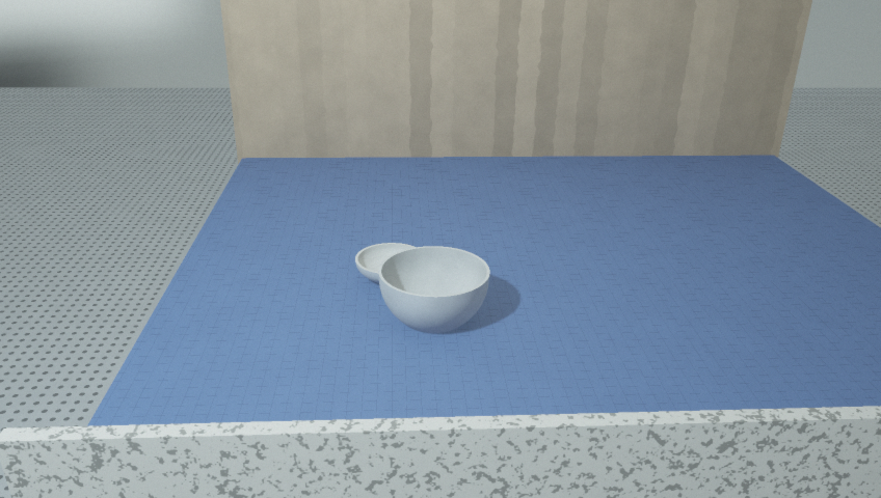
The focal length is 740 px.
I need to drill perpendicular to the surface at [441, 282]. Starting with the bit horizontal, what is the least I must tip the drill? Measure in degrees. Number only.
31
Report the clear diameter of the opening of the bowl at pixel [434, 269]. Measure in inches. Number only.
6
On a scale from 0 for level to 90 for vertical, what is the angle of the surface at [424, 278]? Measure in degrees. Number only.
63
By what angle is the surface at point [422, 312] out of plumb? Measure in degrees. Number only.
13
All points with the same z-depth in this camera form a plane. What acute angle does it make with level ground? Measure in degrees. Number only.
65
